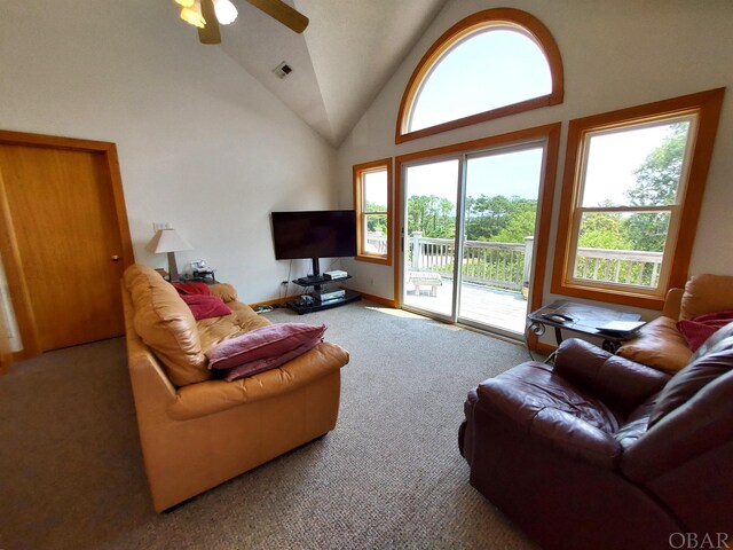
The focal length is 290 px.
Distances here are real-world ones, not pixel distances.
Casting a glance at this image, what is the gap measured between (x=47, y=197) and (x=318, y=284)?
2.93 m

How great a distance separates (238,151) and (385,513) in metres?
4.04

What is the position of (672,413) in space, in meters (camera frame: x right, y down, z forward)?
(0.86, 0.39, 0.81)

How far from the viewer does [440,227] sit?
4082 mm

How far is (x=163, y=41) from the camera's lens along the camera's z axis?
3.11 m

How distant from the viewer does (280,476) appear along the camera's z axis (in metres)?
1.50

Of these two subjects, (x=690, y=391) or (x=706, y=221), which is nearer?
(x=690, y=391)

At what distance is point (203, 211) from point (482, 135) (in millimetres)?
3347

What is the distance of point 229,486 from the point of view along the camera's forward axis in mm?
1446

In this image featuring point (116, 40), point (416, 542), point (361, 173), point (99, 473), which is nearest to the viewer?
point (416, 542)

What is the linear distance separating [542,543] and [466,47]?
3986 millimetres

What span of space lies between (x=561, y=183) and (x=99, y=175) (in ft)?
15.0

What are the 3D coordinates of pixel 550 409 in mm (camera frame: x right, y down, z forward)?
(694, 508, 1091)

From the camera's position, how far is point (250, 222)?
13.1ft

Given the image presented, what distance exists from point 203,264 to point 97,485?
2512 mm

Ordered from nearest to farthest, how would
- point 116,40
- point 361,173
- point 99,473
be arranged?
point 99,473
point 116,40
point 361,173

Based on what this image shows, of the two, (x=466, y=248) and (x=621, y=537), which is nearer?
(x=621, y=537)

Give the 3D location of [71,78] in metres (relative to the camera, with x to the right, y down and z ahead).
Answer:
(-2.77, -1.84, 2.71)

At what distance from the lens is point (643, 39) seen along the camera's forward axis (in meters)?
2.05

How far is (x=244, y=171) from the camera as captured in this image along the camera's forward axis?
3.85 meters

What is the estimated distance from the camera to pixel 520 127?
8.86ft

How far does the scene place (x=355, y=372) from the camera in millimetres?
2492

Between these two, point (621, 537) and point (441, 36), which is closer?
point (621, 537)
